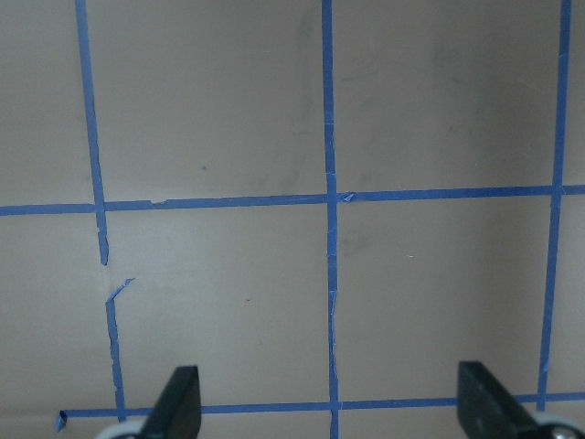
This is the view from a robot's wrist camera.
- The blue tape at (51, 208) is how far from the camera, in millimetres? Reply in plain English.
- Approximately 447 millimeters.
